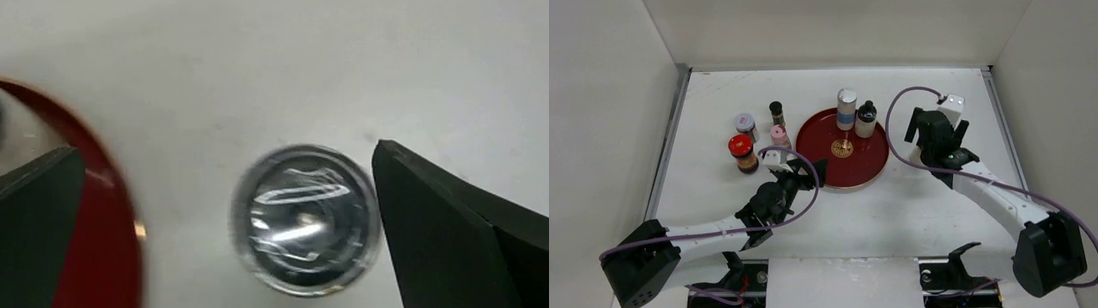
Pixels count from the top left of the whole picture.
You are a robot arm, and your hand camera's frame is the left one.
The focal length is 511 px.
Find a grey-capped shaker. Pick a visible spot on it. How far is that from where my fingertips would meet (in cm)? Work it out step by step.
Where the fingertips would meet: at (225, 156), depth: about 14.9 cm
Grey-capped shaker: at (306, 219), depth: about 21.2 cm
Forward = object depth - fingertip depth = 21.2 - 14.9 = 6.3 cm
Right of the fingertips: about 3.1 cm
Down from the fingertips: about 3.5 cm
Distance = sqrt(forward^2 + right^2 + down^2) = sqrt(6.3^2 + 3.1^2 + 3.5^2) = 7.8 cm
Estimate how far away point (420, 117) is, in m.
0.36
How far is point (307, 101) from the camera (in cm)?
36.9
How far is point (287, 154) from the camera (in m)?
0.23
